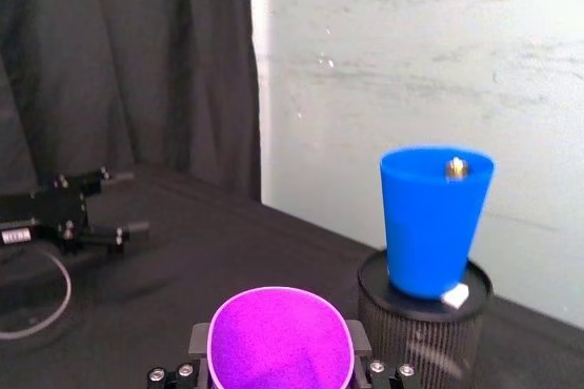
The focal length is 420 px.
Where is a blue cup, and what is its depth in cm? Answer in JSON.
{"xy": [430, 207], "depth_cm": 22.4}
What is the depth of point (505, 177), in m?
0.65
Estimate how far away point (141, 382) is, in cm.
33.4
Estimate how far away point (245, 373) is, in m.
0.17
